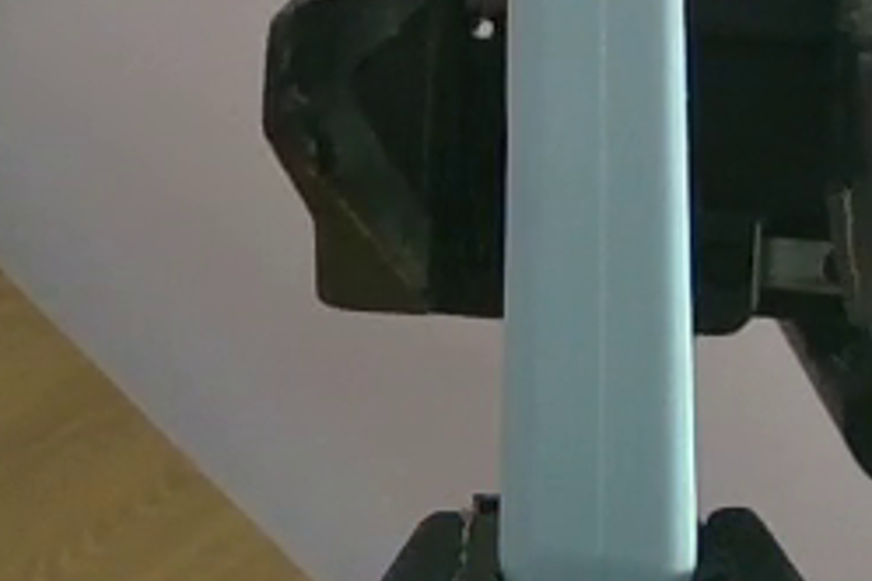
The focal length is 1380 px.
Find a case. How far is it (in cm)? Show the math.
Location: (600, 124)
Endpoints: (509, 99), (684, 99)
Size in pixels = 684 − 509 = 175 px
True size ≈ 1.2 cm
Distance from the camera = focal length × true size ÷ size in pixels = 1380 × 1.2 ÷ 175 = 9.5 cm
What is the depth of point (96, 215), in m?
0.846
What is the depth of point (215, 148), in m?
0.833
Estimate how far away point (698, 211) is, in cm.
22.8
